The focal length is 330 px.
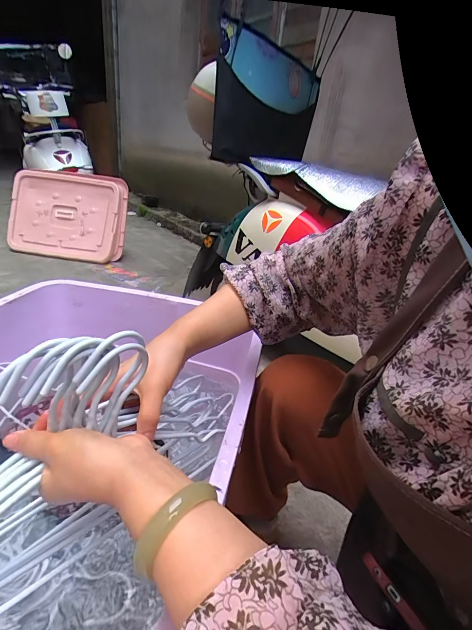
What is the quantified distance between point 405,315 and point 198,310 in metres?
0.228

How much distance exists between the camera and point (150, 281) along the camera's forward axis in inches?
79.69

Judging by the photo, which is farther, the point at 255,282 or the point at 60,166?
the point at 60,166

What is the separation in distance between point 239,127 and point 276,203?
1.072ft

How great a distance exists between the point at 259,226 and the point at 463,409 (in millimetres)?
1020

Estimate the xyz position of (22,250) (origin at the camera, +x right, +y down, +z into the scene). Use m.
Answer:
(-1.431, -0.433, 2.221)

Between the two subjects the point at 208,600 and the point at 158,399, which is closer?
the point at 208,600

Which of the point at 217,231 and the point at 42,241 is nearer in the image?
the point at 217,231

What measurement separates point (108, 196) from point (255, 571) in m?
2.372

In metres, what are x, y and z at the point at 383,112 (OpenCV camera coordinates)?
(0.735, -1.008, 1.652)

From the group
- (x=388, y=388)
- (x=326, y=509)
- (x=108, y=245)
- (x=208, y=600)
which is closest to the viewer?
(x=208, y=600)

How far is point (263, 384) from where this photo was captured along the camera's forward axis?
501 millimetres

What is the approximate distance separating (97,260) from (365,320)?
2.173 m

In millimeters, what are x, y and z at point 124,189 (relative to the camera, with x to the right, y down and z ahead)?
(-732, -826, 2174)

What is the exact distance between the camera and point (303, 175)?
40.62 inches

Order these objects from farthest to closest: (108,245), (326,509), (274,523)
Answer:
1. (108,245)
2. (326,509)
3. (274,523)

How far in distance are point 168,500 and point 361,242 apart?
0.270 m

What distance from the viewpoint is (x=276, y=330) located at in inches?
17.87

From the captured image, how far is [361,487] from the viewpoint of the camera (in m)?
0.457

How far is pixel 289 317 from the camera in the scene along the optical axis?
1.468 feet

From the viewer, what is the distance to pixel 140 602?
419 mm

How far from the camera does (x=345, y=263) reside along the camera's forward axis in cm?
34.9

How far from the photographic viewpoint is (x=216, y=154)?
1181mm
